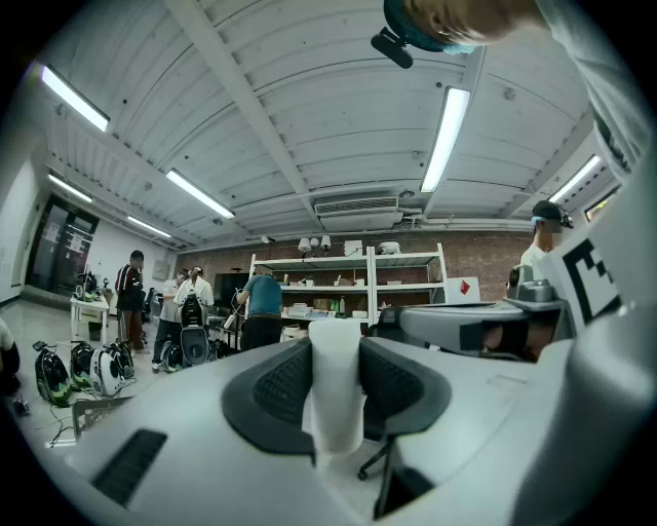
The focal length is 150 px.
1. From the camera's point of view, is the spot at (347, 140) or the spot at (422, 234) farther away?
the spot at (422, 234)
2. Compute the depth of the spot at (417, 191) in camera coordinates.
2.20 meters
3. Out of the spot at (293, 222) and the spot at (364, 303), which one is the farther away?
the spot at (293, 222)
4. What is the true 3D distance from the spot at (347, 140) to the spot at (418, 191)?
1.41 meters
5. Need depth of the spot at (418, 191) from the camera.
2.19 meters
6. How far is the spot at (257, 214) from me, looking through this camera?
2.92 meters
